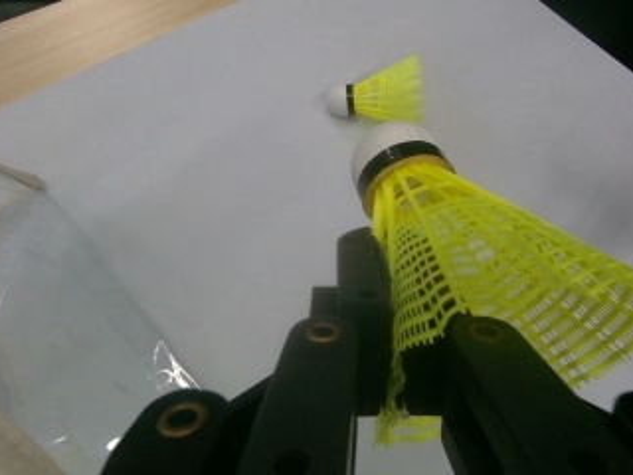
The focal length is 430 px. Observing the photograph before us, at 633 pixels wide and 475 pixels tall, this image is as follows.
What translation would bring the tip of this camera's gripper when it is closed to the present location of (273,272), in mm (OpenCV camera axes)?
(-47, 19, 202)

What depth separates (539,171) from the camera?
1.285 feet

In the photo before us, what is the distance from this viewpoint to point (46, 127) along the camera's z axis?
330mm

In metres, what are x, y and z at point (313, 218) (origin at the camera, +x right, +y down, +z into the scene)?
(-0.002, -0.015, 0.335)

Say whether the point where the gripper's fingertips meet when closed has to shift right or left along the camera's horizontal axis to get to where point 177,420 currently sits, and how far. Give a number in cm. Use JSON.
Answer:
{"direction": "left", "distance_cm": 3.5}

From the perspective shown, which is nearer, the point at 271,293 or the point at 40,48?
the point at 271,293

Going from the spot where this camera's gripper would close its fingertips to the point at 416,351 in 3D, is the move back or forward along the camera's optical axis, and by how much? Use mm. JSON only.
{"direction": "back", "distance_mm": 36}

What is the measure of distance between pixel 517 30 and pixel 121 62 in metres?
0.412

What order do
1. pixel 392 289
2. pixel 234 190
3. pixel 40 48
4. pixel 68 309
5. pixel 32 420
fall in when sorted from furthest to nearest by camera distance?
pixel 40 48
pixel 234 190
pixel 68 309
pixel 32 420
pixel 392 289

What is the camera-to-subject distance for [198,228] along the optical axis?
12.51 inches

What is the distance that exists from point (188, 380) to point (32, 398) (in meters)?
0.088

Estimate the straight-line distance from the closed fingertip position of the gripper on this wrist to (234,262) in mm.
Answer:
214

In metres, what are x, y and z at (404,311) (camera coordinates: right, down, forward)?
(0.017, 0.014, 0.083)

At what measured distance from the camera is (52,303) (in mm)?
280

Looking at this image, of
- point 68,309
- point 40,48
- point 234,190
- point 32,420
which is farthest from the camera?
point 40,48

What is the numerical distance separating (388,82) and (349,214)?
11.5 centimetres

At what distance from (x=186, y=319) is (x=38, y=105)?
0.677 ft

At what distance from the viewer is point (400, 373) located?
78 millimetres

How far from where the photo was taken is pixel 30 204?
304mm

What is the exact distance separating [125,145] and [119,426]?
0.201 metres

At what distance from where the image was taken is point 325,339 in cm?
7.3

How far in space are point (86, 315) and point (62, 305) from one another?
0.053 ft

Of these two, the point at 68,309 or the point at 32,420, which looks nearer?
the point at 32,420

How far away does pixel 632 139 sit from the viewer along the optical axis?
1.398 feet

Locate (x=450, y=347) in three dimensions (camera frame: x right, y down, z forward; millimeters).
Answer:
(23, 19, 73)

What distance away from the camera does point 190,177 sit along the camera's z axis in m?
0.333
